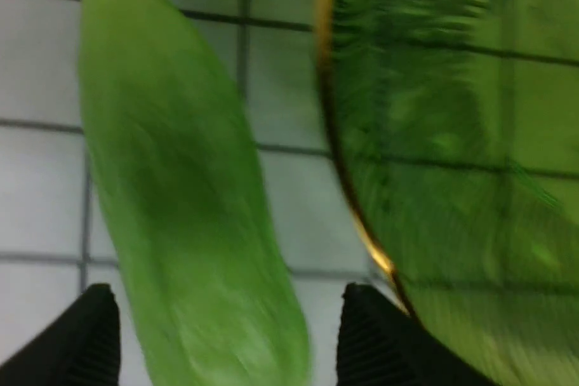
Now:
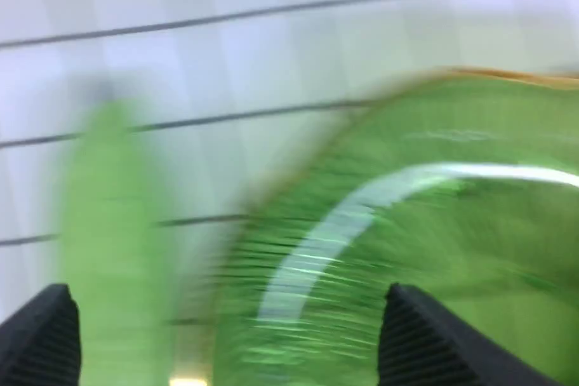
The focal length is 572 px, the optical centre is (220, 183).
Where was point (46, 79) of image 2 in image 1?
out of view
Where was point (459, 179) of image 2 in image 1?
out of view
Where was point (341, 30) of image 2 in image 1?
out of view
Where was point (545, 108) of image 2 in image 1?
out of view
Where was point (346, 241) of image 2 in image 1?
out of view
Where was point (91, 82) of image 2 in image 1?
out of view
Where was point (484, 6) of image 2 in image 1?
out of view
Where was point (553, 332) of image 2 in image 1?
out of view
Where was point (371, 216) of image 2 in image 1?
out of view
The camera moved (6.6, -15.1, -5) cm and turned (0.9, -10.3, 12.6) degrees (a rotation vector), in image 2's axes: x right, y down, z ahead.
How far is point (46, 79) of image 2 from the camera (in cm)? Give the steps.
Same point in image 1: out of view, so can't triangulate
Depth by eye ≈ 22.9 cm
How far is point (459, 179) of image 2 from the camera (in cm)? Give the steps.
Same point in image 1: out of view, so can't triangulate
Depth by eye ≈ 23.0 cm
